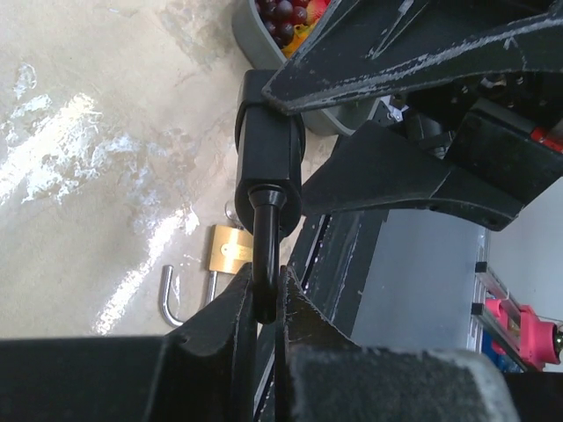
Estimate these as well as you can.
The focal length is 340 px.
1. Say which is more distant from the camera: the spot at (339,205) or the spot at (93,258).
the spot at (93,258)
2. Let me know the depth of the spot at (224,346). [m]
approximately 0.063 m
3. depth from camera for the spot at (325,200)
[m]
approximately 0.191 m
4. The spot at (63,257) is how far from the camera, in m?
approximately 0.283 m
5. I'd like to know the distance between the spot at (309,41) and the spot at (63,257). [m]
approximately 0.271 m
